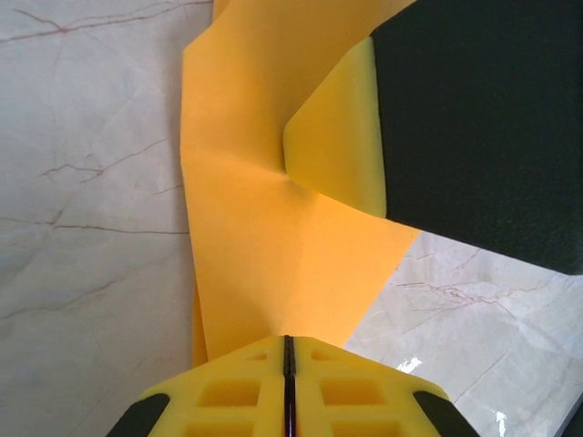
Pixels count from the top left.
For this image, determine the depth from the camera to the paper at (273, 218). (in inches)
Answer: about 4.1 in
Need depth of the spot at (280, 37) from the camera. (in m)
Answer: about 0.101 m
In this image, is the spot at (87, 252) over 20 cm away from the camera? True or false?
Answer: false
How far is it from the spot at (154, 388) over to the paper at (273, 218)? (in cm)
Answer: about 5.3 cm
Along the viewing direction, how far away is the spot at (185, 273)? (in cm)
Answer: about 8.9 cm
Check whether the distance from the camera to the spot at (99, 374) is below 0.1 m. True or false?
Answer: true
